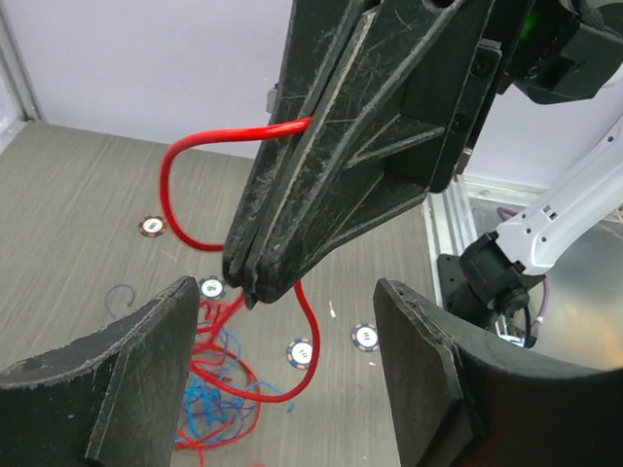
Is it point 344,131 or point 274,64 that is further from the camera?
point 274,64

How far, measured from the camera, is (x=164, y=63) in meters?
0.678

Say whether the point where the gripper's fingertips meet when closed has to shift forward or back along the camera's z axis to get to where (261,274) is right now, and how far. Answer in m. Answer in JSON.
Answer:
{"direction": "back", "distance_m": 0.056}

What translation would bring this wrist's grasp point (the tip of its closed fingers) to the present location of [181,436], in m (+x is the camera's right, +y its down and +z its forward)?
(-0.132, 0.199, 0.295)

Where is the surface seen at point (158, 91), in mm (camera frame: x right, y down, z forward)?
(-264, -244, 716)

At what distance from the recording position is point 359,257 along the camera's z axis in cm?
64.8

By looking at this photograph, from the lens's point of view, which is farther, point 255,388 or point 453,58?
point 255,388

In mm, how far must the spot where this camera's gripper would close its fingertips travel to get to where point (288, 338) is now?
409

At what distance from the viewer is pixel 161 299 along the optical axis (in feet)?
0.385

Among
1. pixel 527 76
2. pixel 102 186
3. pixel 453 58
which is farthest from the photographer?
pixel 102 186

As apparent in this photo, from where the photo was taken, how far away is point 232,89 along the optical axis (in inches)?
27.84

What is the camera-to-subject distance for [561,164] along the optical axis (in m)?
0.783

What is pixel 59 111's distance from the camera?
2.470 feet

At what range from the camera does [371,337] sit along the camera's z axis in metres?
0.561

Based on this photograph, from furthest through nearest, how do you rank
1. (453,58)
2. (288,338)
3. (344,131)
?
(288,338), (453,58), (344,131)

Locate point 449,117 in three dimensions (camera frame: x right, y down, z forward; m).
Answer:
(0.042, -0.036, 0.130)

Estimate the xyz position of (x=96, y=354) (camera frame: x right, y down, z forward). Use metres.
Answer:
(-0.041, 0.023, 0.078)

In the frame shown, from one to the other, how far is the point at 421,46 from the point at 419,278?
57.1 centimetres

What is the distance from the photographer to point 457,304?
1.944 feet

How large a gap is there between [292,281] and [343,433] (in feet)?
1.430

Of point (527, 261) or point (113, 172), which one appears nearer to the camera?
point (527, 261)

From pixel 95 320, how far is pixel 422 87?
20.06 inches

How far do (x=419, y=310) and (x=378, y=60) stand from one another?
6.2cm

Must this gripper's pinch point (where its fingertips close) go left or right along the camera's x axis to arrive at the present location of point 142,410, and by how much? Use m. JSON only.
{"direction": "left", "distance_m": 0.029}

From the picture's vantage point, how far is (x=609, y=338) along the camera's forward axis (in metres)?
0.627

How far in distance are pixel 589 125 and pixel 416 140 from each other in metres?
0.760

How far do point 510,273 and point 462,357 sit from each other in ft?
1.520
